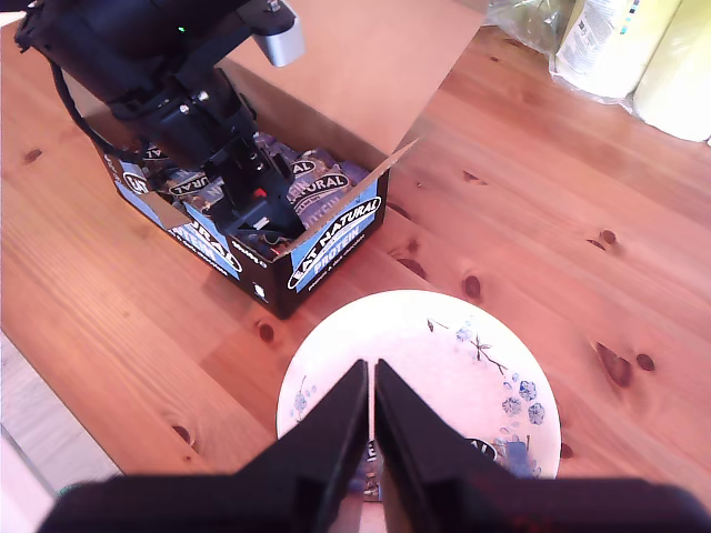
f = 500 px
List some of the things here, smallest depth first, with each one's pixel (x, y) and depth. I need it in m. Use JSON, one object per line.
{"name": "purple snack bar", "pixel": [517, 454], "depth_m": 0.345}
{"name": "black cardboard box", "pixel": [280, 284], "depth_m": 0.379}
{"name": "white floral plate", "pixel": [463, 362], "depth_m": 0.396}
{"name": "purple snack bar", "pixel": [319, 153], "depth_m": 0.459}
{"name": "paper towel roll", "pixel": [673, 94], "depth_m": 0.544}
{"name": "paper towel roll", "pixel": [607, 47], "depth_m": 0.546}

